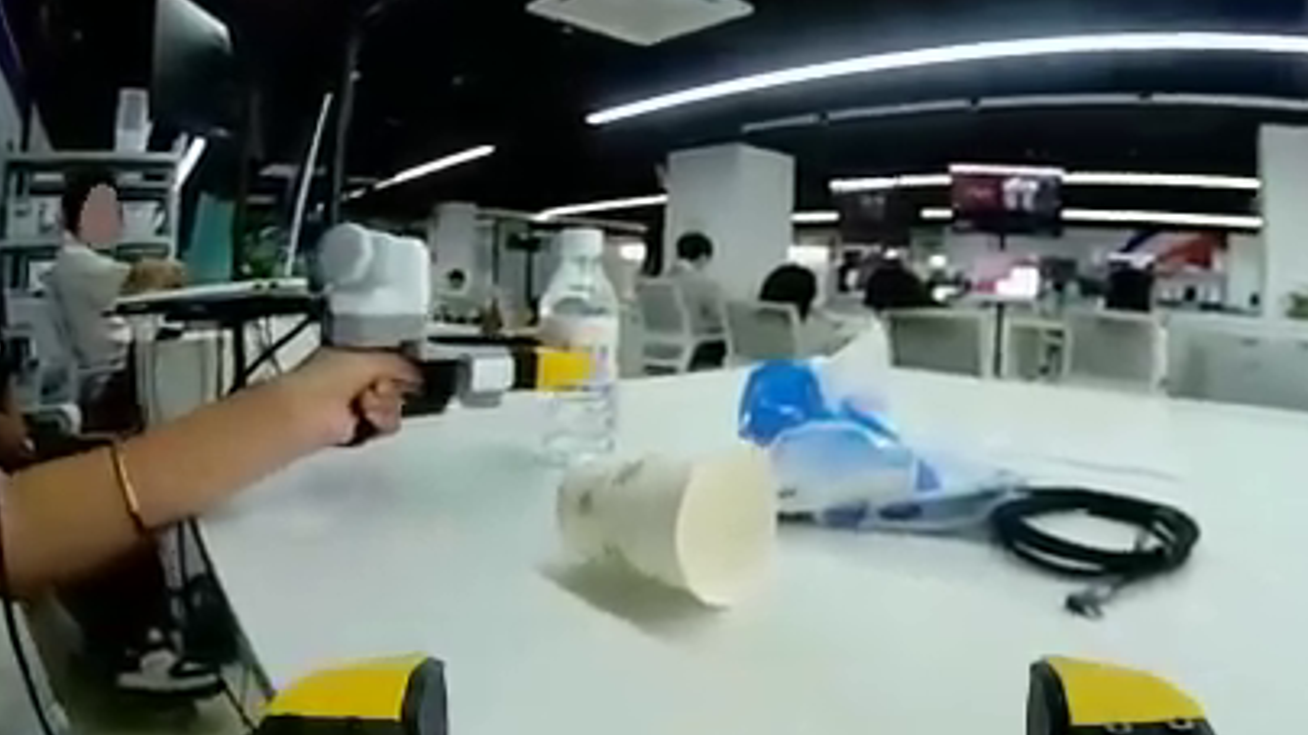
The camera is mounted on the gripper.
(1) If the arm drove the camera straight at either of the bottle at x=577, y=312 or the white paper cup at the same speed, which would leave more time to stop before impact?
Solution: The bottle.
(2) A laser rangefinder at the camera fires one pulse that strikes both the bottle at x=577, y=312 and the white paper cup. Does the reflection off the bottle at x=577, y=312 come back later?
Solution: Yes.
